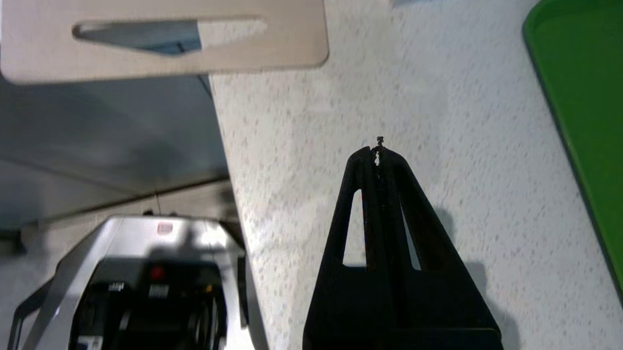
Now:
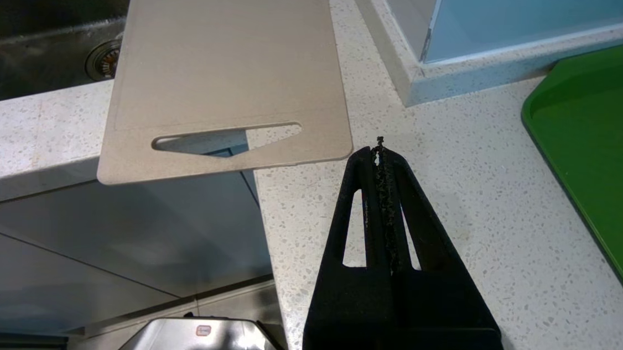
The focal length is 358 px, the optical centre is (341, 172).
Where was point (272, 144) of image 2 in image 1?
[231, 42]
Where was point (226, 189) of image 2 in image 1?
[177, 89]
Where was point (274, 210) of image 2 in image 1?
[235, 125]
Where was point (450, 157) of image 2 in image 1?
[439, 72]
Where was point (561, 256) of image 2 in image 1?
[538, 189]
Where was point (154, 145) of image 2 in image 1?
[76, 33]
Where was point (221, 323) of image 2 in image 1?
[183, 222]
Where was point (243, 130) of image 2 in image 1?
[194, 21]
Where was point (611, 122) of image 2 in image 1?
[615, 44]
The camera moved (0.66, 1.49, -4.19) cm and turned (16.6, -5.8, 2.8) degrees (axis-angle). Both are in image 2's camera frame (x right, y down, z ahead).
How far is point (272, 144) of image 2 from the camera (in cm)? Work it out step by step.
Same point in image 1: (231, 42)
Lens distortion: small
With the camera's turn undone = (231, 42) rotated by (-16.6, 5.8, -2.8) degrees = (271, 157)
Shift in y = 157 - 144 = 13 px
Pixels from centre = 157 - 172 = -15 px
Depth = (focal length · move down - pixels from centre · move ahead) / shift = (358 · 1.49 - (-15) · (-4.19)) / 13 = (533.42 - 62.85) / 13 = 470.57 / 13 = 36.2 cm
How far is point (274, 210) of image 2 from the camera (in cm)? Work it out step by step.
Same point in image 1: (235, 125)
Lens distortion: small
With the camera's turn undone = (235, 125) rotated by (-16.6, 5.8, -2.8) degrees = (274, 234)
Shift in y = 234 - 210 = 24 px
Pixels from centre = 234 - 172 = 62 px
Depth = (focal length · move down - pixels from centre · move ahead) / shift = (358 · 1.49 - 62 · (-4.19)) / 24 = (533.42 - (-259.78)) / 24 = 793.2 / 24 = 33.1 cm
